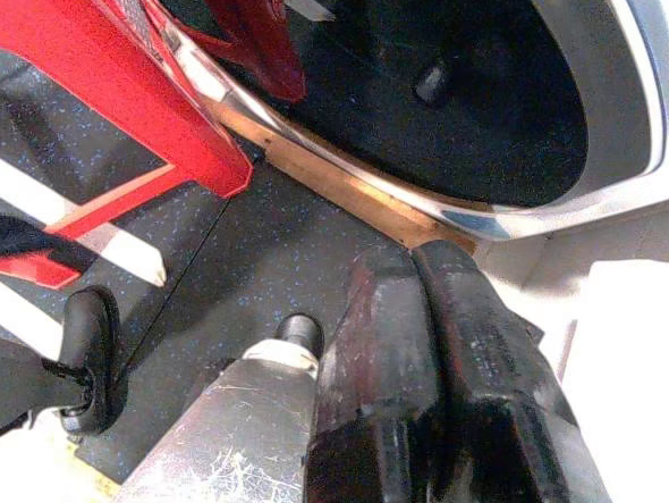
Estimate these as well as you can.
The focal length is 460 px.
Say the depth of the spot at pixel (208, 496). Estimated at 11.5 centimeters.
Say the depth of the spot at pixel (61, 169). Estimated at 66.3 centimeters.
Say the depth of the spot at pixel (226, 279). Estimated at 64.9 centimeters.
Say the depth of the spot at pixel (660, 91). Estimated at 19.2 centimeters.
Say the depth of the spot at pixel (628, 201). Estimated at 31.7 centimeters.
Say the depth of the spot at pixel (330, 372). Estimated at 6.2 centimeters.
